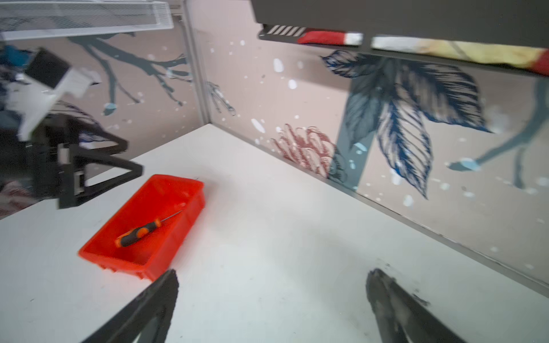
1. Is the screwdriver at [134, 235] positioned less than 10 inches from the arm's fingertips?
no
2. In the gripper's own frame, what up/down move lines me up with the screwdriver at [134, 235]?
7.6 inches down
